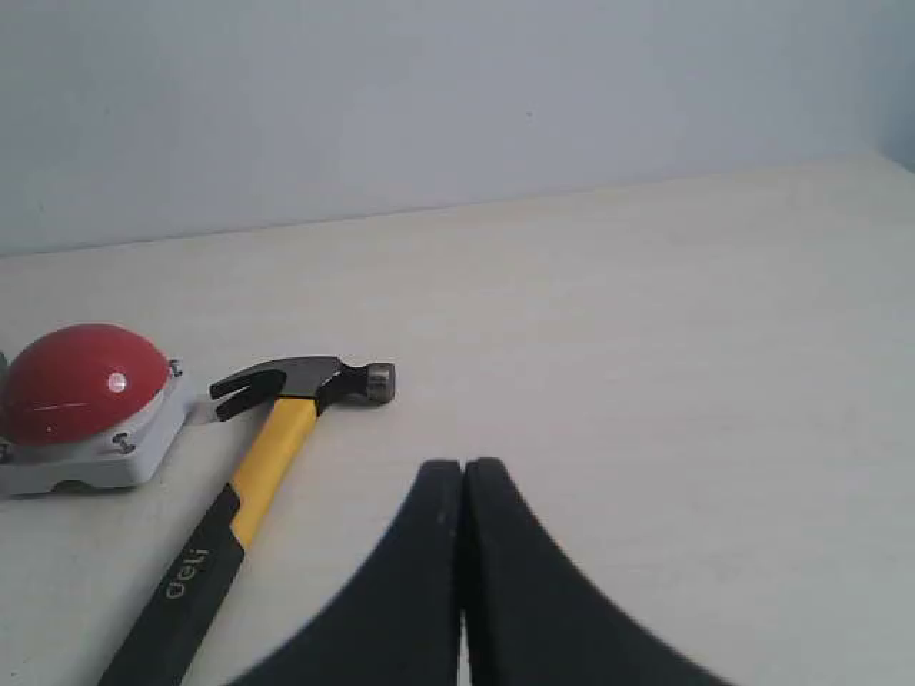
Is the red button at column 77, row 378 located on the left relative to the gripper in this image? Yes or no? Yes.
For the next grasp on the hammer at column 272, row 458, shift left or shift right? Should be left.
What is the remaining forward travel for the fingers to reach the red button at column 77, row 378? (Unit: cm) Approx. 23.8 centimeters.
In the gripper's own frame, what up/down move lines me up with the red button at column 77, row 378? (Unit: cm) Move 8.7 centimeters down.
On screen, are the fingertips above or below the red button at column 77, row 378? In the image, the fingertips are below the red button at column 77, row 378.
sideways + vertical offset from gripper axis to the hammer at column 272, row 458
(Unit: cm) It's 9.5 centimeters left and 12.5 centimeters down.
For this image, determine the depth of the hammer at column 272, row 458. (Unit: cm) That's 36.9 centimeters.
